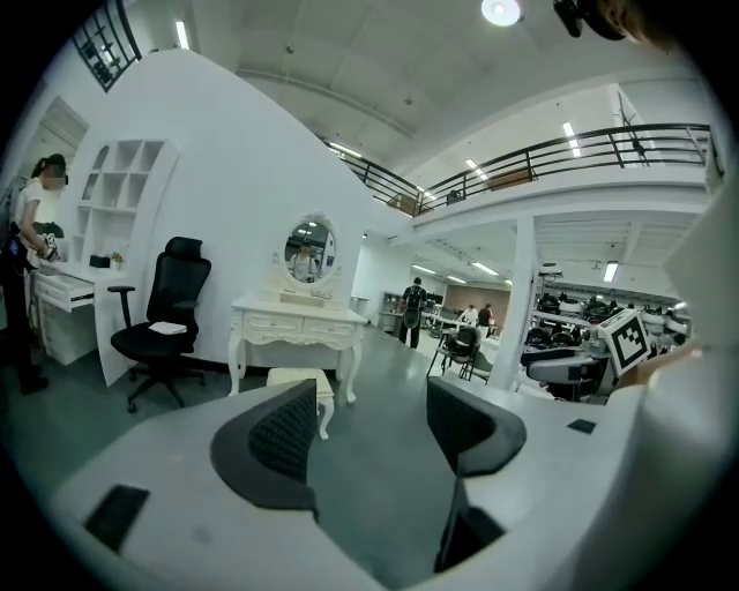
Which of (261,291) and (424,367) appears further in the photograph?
(424,367)

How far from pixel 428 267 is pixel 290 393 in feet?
19.630

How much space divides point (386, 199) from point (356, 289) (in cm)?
238.6

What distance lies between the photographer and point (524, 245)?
1727 mm

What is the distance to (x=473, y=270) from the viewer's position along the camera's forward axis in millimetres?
5453

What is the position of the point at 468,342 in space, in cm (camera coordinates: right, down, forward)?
(122.0, 59.9, 203.8)

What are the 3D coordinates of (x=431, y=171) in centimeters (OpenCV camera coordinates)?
(180.3, -386.3, 458.8)

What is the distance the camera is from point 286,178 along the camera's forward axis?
4.155 feet

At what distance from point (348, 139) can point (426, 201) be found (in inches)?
133.63

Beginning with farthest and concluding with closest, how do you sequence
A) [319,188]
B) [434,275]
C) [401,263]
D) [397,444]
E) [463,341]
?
[434,275] → [401,263] → [463,341] → [319,188] → [397,444]

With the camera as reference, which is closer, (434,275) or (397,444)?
(397,444)

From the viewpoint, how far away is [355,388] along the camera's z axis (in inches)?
64.43

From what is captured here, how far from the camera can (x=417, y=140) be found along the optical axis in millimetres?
3906

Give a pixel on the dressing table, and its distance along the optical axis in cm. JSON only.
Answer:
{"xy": [295, 328], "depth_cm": 113.3}

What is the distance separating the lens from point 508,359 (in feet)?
5.813

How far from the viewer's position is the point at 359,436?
1.006 m

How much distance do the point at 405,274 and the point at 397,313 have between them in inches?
49.57

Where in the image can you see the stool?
(320, 390)

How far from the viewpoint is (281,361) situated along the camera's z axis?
1487 millimetres
